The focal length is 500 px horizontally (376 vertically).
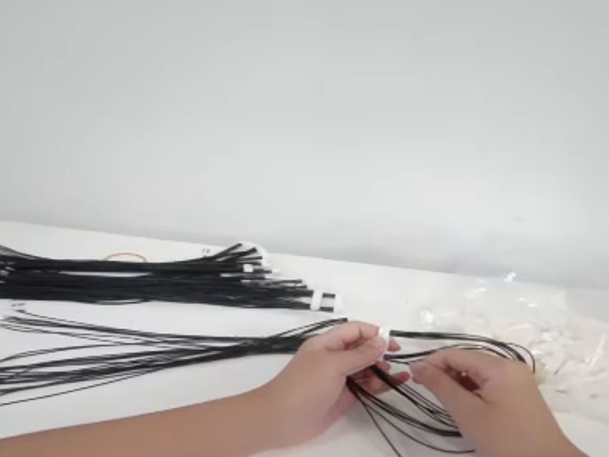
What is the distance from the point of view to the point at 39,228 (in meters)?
0.611

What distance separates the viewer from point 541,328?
479 mm

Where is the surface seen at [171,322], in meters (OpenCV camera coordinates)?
(-0.118, 0.112, 0.455)

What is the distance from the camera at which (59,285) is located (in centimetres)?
50.1

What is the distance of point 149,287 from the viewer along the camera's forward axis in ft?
1.664

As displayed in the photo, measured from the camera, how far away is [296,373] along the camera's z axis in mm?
336

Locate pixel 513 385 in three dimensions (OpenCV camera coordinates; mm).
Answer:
(135, 134, 308)

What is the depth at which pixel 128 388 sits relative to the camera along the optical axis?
0.361 meters

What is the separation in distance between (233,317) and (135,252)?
0.590ft

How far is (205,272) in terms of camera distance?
536 millimetres

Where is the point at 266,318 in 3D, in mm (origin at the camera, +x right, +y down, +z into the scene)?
(-34, 111, 468)

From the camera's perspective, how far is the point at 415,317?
478 mm

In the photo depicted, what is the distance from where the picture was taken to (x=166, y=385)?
359mm

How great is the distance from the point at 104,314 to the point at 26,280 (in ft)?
0.338
